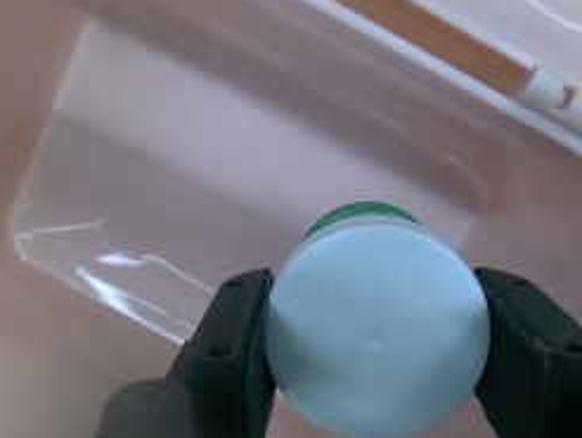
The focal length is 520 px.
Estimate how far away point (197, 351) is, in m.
0.07
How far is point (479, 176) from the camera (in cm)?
23.9
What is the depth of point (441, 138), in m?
0.24
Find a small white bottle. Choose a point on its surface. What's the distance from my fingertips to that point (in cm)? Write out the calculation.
Where the fingertips would meet: pixel (366, 309), depth ≈ 11.2 cm
Small white bottle: pixel (377, 313), depth ≈ 8.8 cm
Forward = object depth − fingertip depth = 8.8 − 11.2 = -2.4 cm
Right of the fingertips ≈ 0.0 cm
Down from the fingertips ≈ -0.1 cm
Distance = √(forward² + right² + down²) = √((-2.4)² + 0.0² + (-0.1)²) = 2.4 cm
